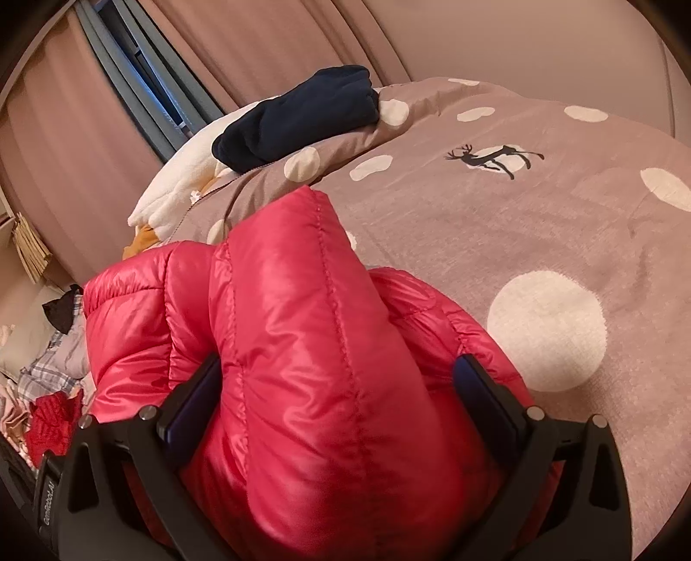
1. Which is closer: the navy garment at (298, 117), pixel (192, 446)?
pixel (192, 446)
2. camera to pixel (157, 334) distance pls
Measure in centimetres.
about 10.2 centimetres
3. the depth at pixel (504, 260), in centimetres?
about 14.5 centimetres
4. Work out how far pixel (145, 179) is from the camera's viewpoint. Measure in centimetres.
about 88.8 centimetres
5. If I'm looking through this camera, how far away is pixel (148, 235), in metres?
about 0.496 metres
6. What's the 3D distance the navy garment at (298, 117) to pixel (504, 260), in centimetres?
about 37.6 centimetres
